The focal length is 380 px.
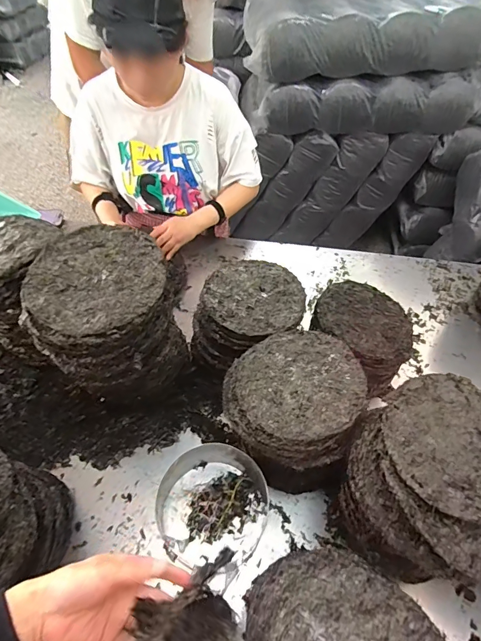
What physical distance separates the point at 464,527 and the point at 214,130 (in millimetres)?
1011

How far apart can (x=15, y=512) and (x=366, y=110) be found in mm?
1799

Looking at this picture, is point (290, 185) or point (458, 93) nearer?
point (458, 93)

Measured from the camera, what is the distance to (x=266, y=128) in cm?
166.5

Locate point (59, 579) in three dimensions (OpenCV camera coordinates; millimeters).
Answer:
(-168, 241, 355)

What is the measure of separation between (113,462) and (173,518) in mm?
158

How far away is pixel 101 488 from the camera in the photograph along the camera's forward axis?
0.704 metres

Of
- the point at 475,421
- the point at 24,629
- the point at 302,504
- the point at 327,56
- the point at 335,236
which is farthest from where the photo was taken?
the point at 335,236

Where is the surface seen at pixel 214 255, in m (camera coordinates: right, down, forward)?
(-0.078, -0.195, 1.141)

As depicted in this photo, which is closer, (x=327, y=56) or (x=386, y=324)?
(x=386, y=324)

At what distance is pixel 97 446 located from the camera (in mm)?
740

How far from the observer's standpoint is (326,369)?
615 millimetres

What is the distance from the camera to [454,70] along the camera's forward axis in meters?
1.551

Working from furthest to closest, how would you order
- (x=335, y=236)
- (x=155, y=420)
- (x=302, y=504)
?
(x=335, y=236) → (x=155, y=420) → (x=302, y=504)

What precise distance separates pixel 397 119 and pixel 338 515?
5.196ft

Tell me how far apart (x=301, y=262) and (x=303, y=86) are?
0.883 metres

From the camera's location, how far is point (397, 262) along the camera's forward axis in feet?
3.830

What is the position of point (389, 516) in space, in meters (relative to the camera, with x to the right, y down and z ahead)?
(0.179, 0.235, 0.459)

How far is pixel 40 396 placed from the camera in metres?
0.770

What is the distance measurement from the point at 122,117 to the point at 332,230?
135.3cm

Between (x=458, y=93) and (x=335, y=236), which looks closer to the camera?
(x=458, y=93)

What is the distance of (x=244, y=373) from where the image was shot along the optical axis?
618 mm

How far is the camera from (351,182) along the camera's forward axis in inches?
74.03
